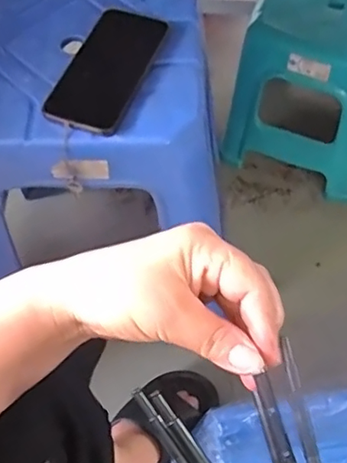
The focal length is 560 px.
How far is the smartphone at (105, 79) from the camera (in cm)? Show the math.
Edges: (133, 13), (74, 126)
Physical size across the line of sight ≈ 12.9 cm
Size in pixels = √((133 - 74)² + (126 - 13)²) = 127 px
Distance from the camera = focal length · physical size / size in pixels = 560 · 12.9 / 127 = 56.9 cm
